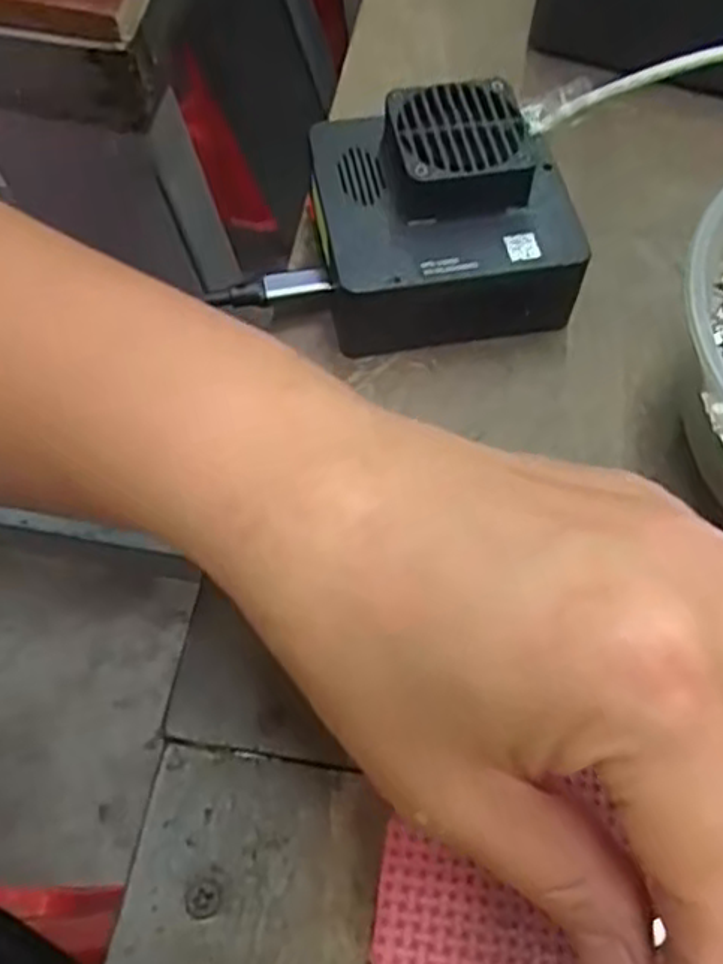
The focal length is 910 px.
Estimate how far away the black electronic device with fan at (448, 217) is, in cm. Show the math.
Edge pixels: (317, 232), (570, 196)
Physical size ≈ 8.2 cm
Size in the image = √((570 - 317)² + (232 - 196)²) = 256 px
Distance from the camera = focal length × physical size / size in the image = 910 × 8.2 / 256 = 29.1 cm
